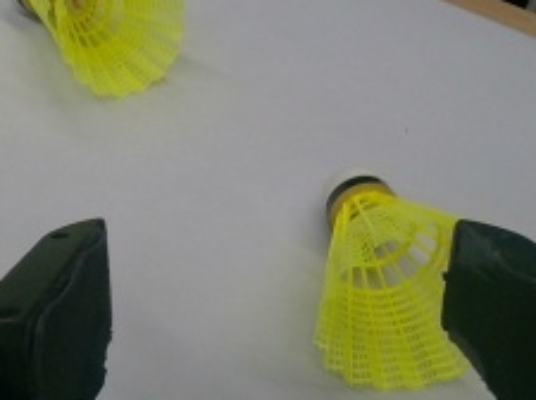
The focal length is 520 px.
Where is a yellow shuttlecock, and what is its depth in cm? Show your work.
Location: (389, 351)
Edge pixels: (379, 180), (393, 387)
Apparent size = √((393 - 379)² + (387 - 180)²) = 207 px
True size ≈ 7.0 cm
Distance = focal length · true size / apparent size = 520 · 7.0 / 207 = 17.6 cm
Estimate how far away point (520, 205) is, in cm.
23.1
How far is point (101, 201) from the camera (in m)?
0.204
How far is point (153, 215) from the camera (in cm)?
20.2
